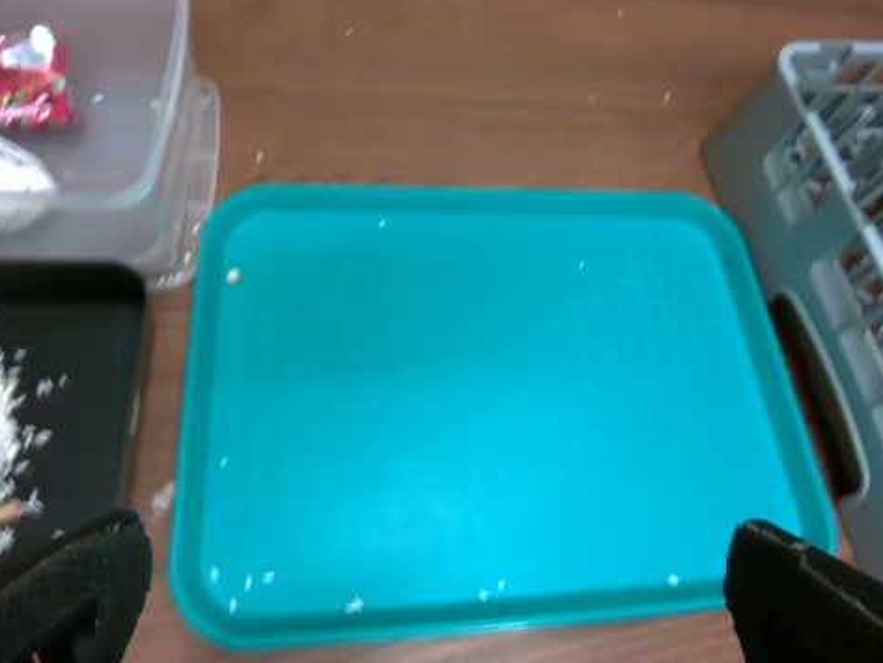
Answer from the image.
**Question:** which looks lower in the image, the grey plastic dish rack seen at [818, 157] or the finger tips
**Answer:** the finger tips

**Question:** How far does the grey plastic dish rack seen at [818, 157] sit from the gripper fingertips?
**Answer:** 44.4 cm

